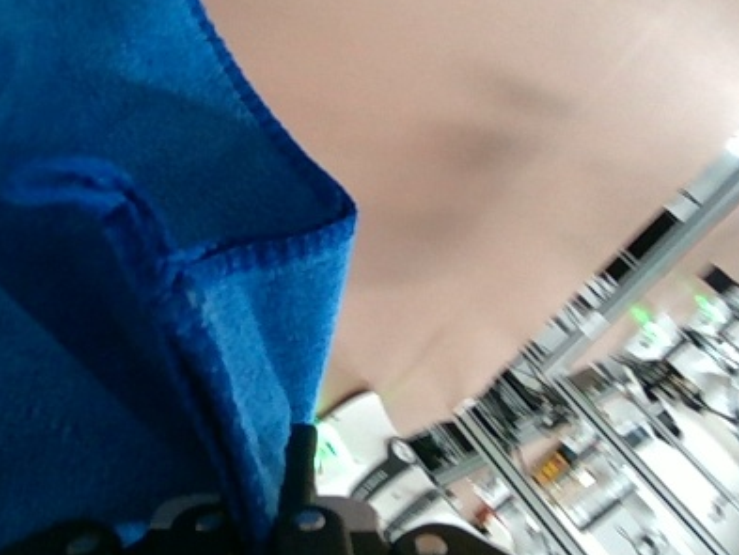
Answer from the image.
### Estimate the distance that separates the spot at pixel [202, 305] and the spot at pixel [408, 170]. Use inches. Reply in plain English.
Taking depth into account, the spot at pixel [202, 305] and the spot at pixel [408, 170] are 25 inches apart.

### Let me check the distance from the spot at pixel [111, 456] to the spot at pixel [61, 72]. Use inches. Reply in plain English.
A string stretched from the spot at pixel [111, 456] to the spot at pixel [61, 72] would measure 4 inches.

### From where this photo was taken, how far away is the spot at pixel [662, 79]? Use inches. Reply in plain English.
The image puts the spot at pixel [662, 79] at a depth of 41 inches.

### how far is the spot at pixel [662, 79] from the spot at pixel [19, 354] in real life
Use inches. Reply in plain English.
Taking depth into account, the spot at pixel [19, 354] and the spot at pixel [662, 79] are 42 inches apart.

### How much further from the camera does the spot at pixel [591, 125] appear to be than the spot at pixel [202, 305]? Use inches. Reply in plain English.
The distance from the camera to the spot at pixel [591, 125] exceeds that to the spot at pixel [202, 305] by 34 inches.

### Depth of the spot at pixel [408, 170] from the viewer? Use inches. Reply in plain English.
The distance from the camera to the spot at pixel [408, 170] is 30 inches.

